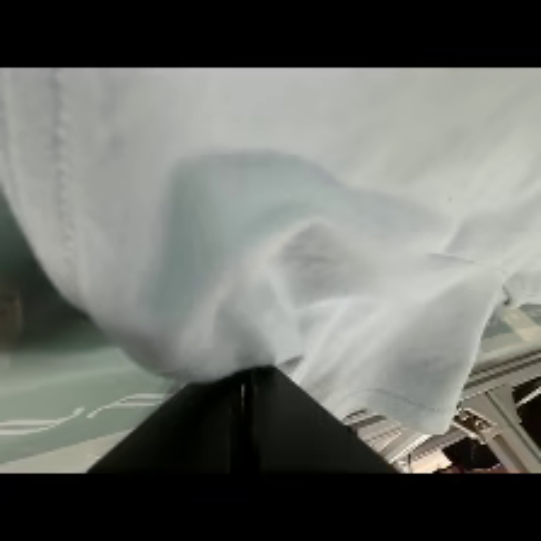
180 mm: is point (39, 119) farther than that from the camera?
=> no
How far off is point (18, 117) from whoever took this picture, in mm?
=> Around 79 mm.
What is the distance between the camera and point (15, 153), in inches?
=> Somewhere near 3.3 in.
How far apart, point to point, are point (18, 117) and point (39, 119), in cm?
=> It comes to 0.3 cm.
